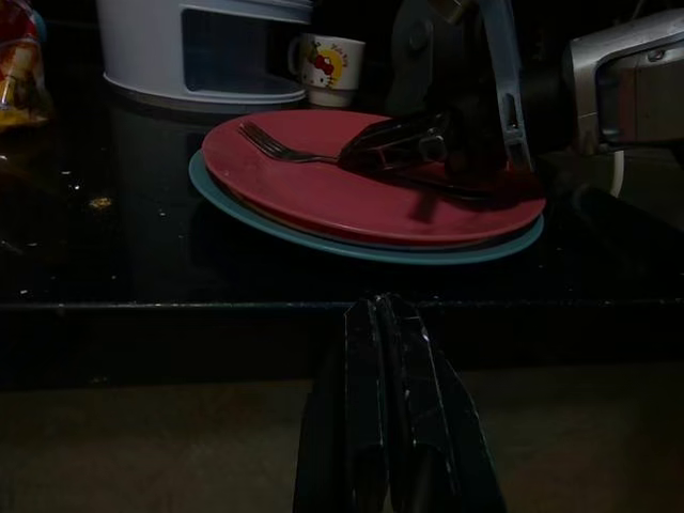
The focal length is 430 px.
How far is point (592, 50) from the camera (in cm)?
21.9
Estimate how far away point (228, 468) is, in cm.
26.2
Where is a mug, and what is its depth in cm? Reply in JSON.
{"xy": [328, 64], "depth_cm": 53.4}
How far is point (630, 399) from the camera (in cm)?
31.1
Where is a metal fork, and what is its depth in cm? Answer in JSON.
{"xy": [271, 149], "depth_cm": 30.1}
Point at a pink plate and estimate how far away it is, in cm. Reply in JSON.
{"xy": [328, 200], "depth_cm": 25.6}
